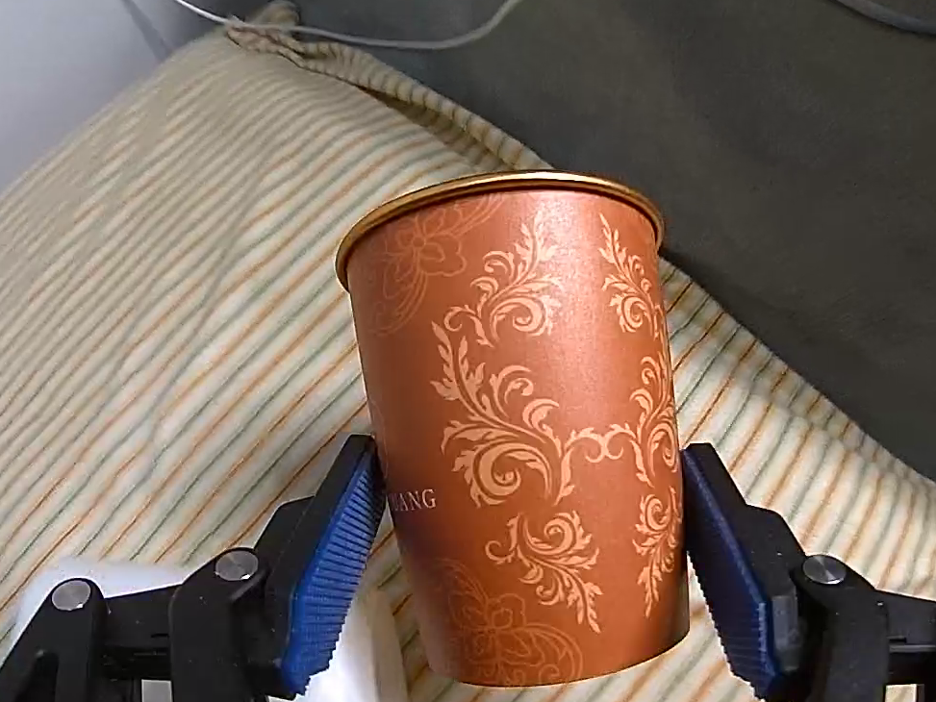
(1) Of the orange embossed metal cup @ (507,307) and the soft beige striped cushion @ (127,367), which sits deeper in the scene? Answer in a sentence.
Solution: Of the orange embossed metal cup @ (507,307) and the soft beige striped cushion @ (127,367), the one farther from the camera is the soft beige striped cushion.
